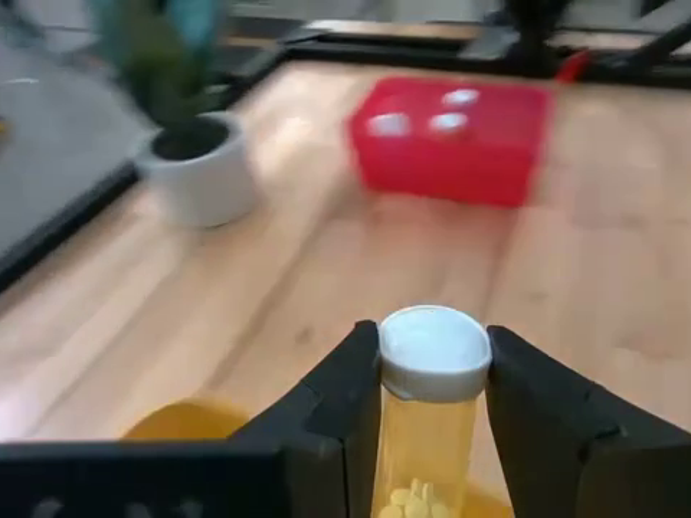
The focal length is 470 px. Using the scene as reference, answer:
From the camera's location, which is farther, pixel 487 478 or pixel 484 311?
pixel 484 311

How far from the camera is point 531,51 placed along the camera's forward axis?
587 millimetres

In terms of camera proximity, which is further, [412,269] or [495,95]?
[495,95]

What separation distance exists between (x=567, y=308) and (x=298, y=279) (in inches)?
8.37

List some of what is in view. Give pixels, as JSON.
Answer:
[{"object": "clear medicine bottle", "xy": [431, 377]}]

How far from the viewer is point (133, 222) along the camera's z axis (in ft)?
1.576

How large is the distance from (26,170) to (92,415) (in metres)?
2.310

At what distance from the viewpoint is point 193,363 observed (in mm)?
345

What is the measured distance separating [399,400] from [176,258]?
0.379 metres

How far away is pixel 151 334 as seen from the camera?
37.0cm

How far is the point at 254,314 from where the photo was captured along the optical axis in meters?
0.371

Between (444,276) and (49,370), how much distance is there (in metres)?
0.301

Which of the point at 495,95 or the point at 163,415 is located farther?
the point at 495,95

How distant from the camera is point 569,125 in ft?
1.670

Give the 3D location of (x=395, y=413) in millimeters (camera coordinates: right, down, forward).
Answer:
(10, 31, 92)

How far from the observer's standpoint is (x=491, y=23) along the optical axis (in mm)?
677

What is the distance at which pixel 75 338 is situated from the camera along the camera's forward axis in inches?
14.85

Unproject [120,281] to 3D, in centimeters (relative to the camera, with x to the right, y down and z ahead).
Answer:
(-19.2, 1.9, 42.0)
